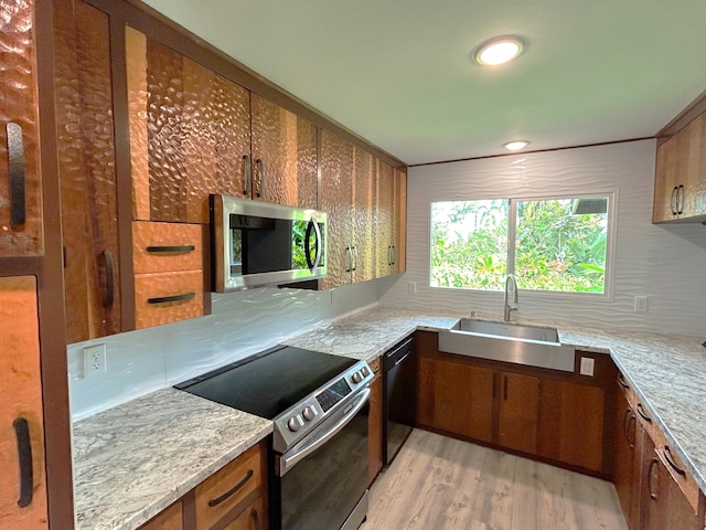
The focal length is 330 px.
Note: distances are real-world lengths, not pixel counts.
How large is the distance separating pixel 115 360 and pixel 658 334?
11.1 feet

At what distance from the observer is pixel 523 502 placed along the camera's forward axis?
6.64 ft

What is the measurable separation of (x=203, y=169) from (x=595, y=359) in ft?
8.28

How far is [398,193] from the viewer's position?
3.20 meters

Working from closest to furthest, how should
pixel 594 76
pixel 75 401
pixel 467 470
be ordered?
pixel 75 401
pixel 594 76
pixel 467 470

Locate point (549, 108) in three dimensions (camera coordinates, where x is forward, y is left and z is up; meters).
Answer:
(1.87, -1.11, 0.88)

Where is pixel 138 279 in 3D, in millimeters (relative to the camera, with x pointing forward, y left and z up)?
(1075, 695, -48)

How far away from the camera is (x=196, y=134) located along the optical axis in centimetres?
125

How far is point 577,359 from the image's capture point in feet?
7.23

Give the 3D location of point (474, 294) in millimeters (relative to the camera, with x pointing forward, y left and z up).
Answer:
(3061, -1123, -269)

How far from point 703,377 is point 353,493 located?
6.12ft

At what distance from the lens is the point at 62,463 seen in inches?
25.9

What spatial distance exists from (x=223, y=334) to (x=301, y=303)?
69 cm

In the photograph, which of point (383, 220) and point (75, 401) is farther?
point (383, 220)

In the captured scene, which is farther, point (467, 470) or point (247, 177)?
point (467, 470)

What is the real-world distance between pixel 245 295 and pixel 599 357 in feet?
7.48

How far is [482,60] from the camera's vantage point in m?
1.36

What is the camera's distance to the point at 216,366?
1.80 metres

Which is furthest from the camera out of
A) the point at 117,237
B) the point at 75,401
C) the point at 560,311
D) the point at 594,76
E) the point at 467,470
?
the point at 560,311

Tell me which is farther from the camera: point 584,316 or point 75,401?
point 584,316

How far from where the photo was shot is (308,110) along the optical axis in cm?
187

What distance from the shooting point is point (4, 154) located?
574mm

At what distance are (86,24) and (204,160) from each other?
18.7 inches
